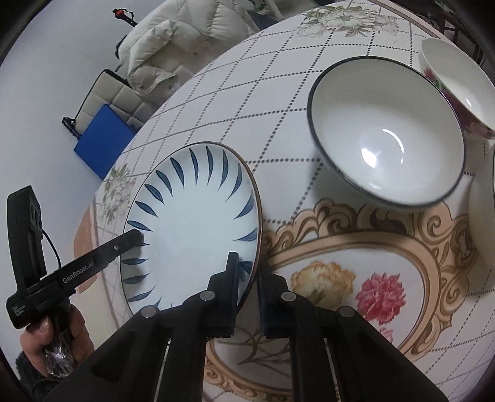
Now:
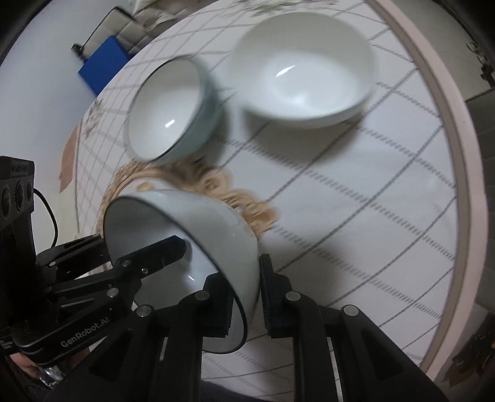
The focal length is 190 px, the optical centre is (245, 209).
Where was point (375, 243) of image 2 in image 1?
out of view
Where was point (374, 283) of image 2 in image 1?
out of view
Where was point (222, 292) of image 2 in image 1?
on the gripper
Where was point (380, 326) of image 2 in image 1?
out of view
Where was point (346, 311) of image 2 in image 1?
on the gripper
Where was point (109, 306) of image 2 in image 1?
on the gripper
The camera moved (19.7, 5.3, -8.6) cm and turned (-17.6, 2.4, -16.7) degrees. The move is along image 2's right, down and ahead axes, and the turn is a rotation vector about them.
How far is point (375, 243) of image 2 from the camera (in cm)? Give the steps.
In image 1: out of view, so can't triangulate
Depth by eye ≈ 12.5 cm
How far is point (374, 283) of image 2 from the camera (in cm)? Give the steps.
In image 1: out of view, so can't triangulate
Depth by eye ≈ 12.5 cm
